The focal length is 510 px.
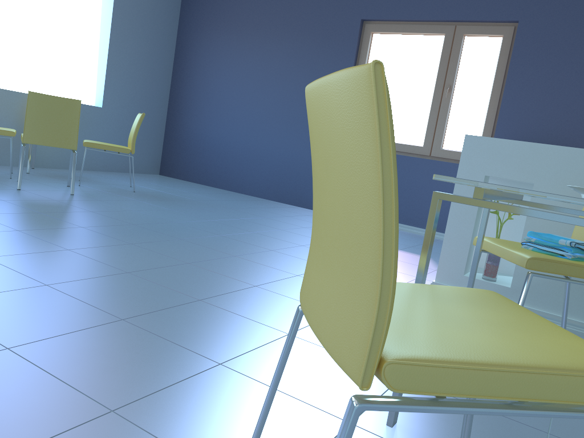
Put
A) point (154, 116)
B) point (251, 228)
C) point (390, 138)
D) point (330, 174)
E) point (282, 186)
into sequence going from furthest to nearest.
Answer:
point (154, 116) > point (282, 186) > point (251, 228) > point (330, 174) > point (390, 138)

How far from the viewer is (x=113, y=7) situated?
5468mm

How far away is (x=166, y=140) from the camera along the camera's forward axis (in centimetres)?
645

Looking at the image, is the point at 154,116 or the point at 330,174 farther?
the point at 154,116

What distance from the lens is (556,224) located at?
225 cm

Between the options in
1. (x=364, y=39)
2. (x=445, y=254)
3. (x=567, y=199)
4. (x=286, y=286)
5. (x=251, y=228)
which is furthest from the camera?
(x=364, y=39)

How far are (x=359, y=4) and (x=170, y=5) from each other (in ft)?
7.99

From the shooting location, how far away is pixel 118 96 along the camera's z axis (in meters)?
5.76

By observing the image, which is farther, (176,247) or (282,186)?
(282,186)

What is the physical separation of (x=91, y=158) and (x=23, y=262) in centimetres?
395

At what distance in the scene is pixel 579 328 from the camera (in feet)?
7.23

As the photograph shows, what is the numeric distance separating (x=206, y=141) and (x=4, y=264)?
4371 millimetres

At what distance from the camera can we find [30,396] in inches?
41.6

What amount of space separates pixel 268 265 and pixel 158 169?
4.34 m

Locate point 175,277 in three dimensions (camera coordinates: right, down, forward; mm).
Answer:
(-479, 241, 2086)

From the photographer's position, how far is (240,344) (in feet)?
4.95

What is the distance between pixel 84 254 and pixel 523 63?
151 inches

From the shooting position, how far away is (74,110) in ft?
12.0

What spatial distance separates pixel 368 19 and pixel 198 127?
7.82 feet

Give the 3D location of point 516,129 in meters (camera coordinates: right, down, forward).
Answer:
(1.93, -0.76, 4.33)

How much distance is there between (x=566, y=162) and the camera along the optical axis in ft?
7.28

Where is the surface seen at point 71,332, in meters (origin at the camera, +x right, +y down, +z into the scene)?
(-0.61, 0.31, 1.40)

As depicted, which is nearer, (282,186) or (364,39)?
(364,39)
